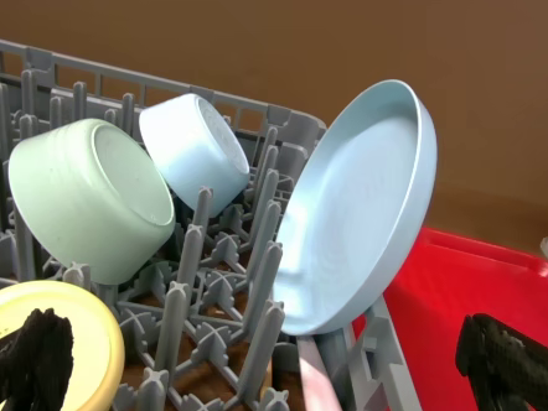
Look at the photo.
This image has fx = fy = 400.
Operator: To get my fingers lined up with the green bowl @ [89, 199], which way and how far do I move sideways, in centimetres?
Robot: left by 10.1
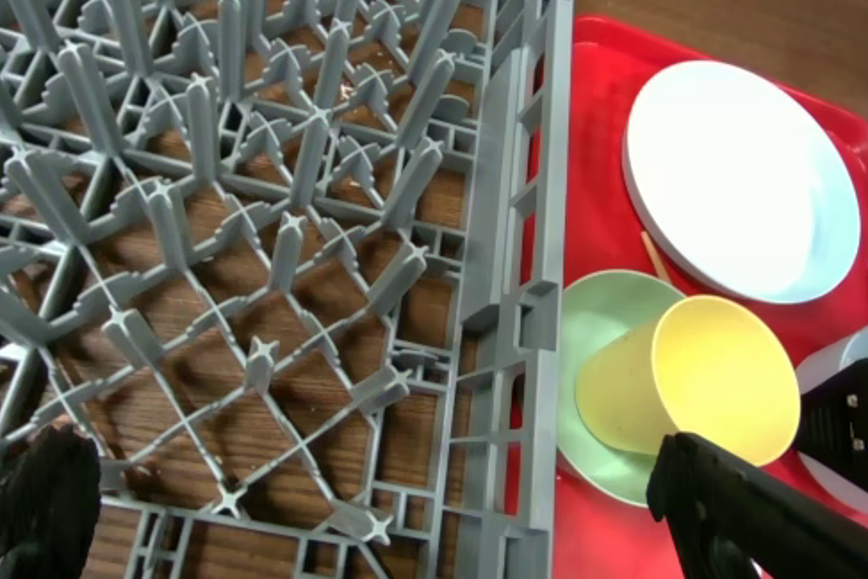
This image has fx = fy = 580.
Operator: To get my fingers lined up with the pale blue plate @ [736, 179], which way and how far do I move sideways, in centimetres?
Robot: right by 25.6
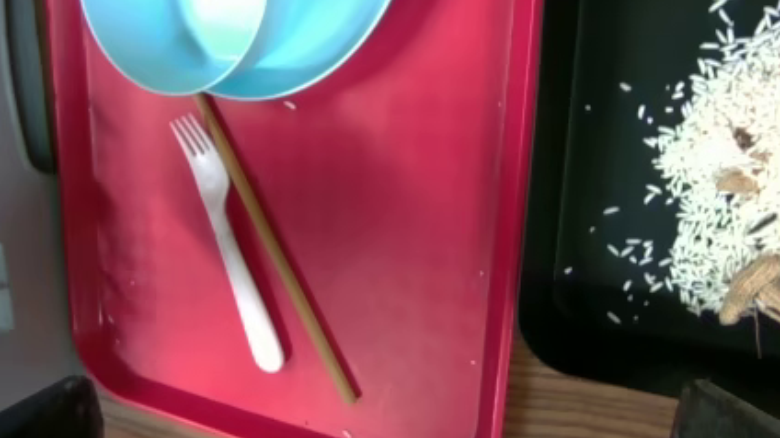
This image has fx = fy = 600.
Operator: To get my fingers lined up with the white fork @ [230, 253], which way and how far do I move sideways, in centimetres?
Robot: left by 9.3
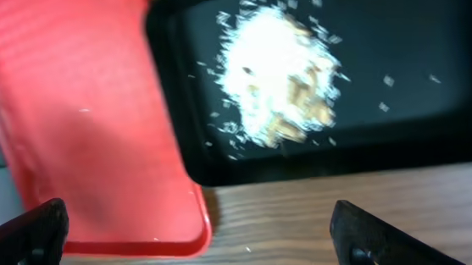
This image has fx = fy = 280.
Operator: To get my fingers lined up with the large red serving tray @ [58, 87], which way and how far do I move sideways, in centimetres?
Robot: left by 18.4
